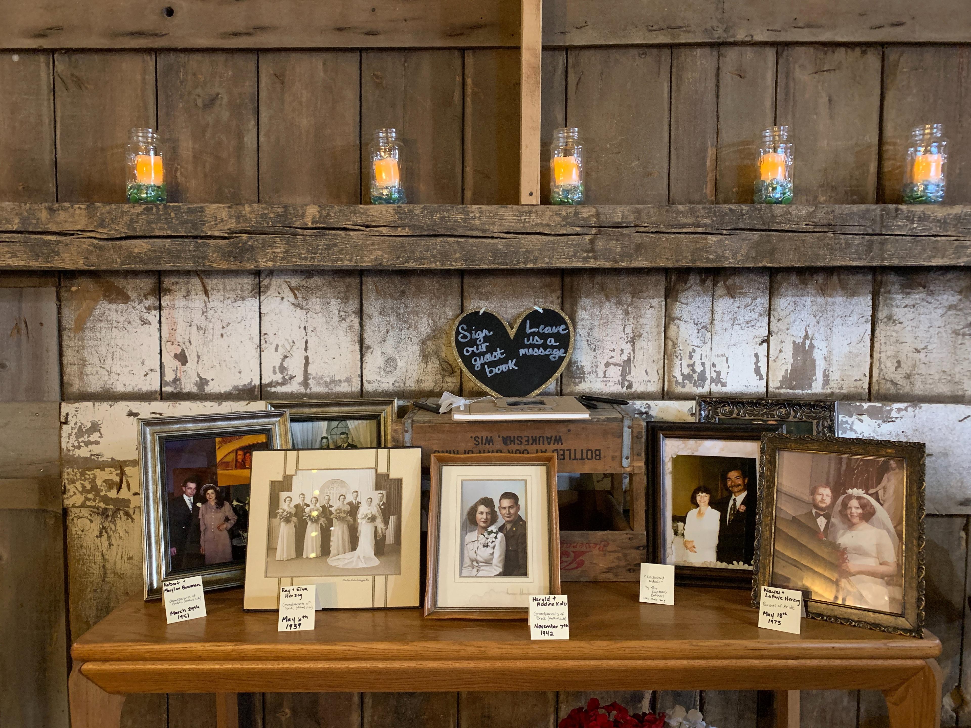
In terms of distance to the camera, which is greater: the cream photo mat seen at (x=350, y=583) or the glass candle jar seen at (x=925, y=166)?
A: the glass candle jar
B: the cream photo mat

A

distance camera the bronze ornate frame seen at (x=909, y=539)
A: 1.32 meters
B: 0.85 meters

A

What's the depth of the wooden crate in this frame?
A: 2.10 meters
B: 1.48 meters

B

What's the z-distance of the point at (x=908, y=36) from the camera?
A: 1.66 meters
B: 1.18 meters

A

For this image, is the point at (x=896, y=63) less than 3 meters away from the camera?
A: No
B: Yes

B

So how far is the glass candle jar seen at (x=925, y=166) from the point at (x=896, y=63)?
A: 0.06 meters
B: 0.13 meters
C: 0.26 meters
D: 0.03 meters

C

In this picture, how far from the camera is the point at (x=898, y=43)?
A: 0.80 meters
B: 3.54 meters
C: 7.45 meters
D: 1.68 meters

D

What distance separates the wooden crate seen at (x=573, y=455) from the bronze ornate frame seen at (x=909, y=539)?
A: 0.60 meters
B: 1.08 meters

A

